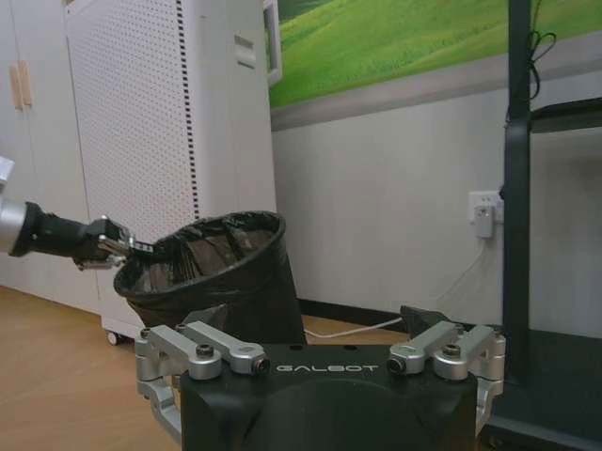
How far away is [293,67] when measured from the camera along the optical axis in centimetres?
126.0

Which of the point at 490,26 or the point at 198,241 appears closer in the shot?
the point at 198,241

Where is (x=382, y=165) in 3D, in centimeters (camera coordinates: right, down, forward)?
(25.9, -18.9, 112.6)

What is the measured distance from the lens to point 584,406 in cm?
60.2

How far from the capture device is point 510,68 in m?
0.789

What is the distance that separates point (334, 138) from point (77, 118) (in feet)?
2.692

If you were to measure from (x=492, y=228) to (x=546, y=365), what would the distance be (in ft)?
1.127

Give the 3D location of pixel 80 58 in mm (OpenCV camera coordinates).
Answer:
(-632, -491, 1060)

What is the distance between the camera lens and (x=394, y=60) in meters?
1.060

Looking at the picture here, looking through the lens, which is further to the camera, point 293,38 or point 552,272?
point 293,38

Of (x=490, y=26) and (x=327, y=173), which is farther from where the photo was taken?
(x=327, y=173)

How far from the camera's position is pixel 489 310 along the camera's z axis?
1000mm

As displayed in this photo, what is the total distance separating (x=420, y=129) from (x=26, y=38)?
55.08 inches

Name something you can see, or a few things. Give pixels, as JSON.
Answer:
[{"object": "trash bin", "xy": [221, 273]}]

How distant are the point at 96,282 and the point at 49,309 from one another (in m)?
0.581

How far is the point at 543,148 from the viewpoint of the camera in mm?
883

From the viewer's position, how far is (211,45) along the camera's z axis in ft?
2.791

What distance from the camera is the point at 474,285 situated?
3.329ft
